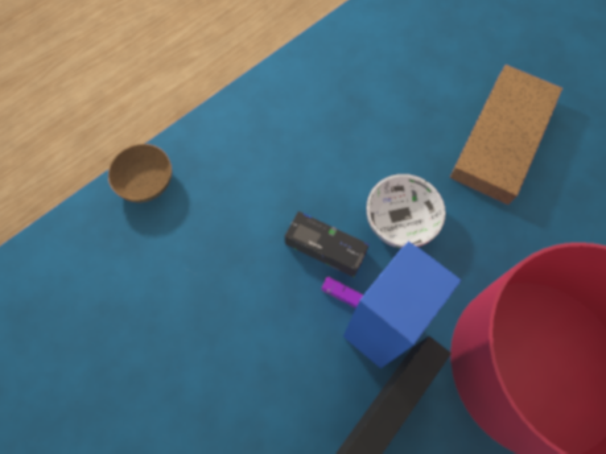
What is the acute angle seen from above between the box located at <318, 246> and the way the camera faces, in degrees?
63°
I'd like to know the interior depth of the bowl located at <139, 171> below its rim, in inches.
1.0 inches
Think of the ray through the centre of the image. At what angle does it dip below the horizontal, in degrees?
70°
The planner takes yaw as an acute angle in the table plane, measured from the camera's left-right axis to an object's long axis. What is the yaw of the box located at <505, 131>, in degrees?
61°
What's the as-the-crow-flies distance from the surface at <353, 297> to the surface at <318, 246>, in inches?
3.0 inches
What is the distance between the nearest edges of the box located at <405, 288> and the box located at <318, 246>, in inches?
1.4 inches
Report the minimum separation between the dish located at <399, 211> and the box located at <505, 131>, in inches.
1.8 inches
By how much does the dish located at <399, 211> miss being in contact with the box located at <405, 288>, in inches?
2.2 inches
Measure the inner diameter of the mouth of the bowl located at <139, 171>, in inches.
3.1 inches
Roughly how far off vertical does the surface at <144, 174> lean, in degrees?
90°
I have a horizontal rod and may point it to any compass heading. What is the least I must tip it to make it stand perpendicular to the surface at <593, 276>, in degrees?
1°
